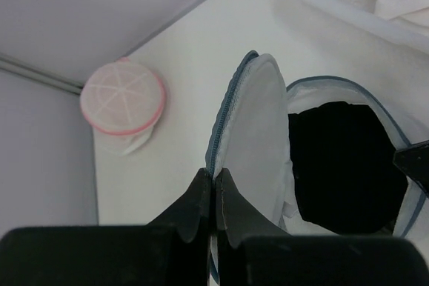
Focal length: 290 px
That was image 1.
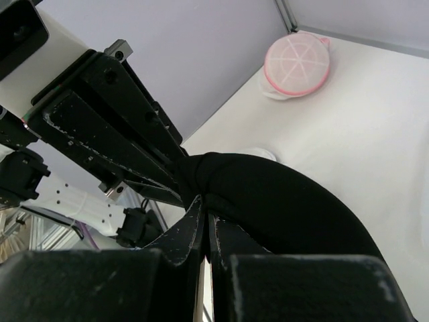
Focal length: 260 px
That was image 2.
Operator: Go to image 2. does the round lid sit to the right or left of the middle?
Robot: Right
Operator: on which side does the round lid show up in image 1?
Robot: Left
